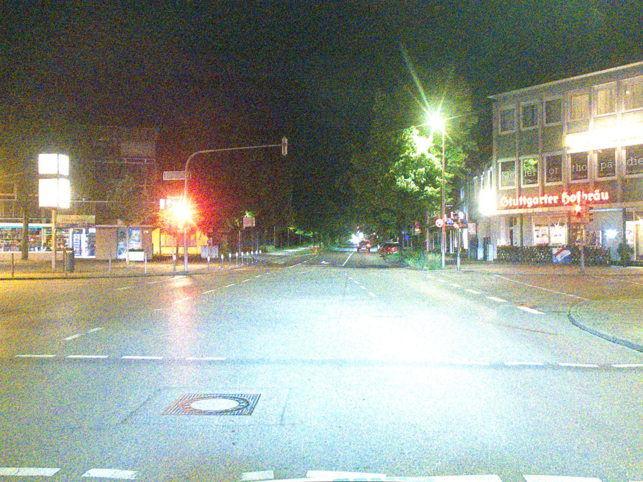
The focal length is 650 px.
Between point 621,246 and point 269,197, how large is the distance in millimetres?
39691

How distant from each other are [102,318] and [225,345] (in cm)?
431

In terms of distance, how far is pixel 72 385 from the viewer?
692 cm

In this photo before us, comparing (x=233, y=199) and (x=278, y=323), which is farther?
(x=233, y=199)

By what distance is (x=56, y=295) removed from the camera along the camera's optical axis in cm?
1950

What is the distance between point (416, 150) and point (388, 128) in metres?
3.33

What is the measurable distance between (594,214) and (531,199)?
371 centimetres

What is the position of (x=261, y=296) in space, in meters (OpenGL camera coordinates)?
(-1.66, -1.47, -18.19)

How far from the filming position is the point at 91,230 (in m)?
53.4

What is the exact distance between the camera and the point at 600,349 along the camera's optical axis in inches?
369

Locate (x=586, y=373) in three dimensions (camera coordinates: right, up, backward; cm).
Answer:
(316, -151, -762)

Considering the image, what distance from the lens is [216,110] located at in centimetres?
6155

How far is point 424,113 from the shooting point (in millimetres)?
40509

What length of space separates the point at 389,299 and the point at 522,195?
24066mm

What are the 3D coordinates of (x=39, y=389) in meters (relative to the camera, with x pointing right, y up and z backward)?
(-2.85, -1.43, -6.71)

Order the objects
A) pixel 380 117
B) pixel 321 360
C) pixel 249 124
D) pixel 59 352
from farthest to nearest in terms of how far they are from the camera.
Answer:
pixel 249 124 > pixel 380 117 > pixel 59 352 > pixel 321 360

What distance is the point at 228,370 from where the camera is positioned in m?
7.67

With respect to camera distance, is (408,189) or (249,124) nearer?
(408,189)

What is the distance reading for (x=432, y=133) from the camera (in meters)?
40.4

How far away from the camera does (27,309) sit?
15268 mm

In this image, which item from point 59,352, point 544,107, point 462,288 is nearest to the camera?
point 59,352

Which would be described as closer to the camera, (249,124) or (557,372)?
(557,372)

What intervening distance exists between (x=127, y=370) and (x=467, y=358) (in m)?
4.33
